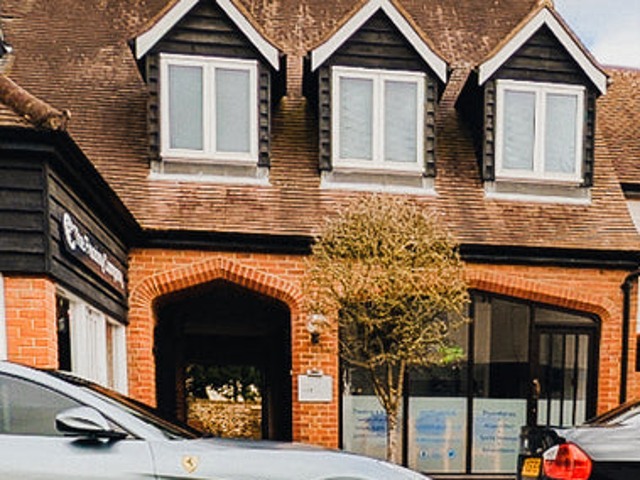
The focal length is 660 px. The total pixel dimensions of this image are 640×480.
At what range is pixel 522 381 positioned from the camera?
956 cm

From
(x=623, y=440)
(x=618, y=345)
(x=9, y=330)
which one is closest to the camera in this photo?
(x=623, y=440)

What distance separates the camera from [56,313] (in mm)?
6684

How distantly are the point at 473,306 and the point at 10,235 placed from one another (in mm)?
6188

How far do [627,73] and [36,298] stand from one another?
12398 mm

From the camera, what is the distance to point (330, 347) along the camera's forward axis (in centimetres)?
905

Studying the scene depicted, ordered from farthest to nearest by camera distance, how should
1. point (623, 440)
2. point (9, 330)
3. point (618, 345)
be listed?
point (618, 345), point (9, 330), point (623, 440)

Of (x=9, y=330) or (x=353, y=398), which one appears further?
(x=353, y=398)

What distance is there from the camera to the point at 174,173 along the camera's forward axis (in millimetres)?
9793

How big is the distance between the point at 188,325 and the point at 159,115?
3.51 metres

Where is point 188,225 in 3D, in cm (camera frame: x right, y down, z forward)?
(-172, -15, 914)

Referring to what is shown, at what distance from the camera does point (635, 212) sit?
1100cm

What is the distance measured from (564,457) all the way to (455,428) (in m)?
5.75

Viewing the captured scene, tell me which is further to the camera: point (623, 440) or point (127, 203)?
point (127, 203)

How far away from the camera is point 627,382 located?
9.48m

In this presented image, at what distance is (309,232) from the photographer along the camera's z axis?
908 cm

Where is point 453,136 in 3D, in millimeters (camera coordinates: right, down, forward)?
(2198, -1617, 10552)

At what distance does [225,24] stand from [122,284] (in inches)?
157

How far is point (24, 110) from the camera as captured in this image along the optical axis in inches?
256

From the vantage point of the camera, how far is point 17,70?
11.2 metres

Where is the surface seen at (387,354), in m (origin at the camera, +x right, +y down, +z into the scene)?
(0.79, 1.30, 7.20)

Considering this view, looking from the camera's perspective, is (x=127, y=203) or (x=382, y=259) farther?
(x=127, y=203)

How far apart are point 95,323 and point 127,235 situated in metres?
1.55
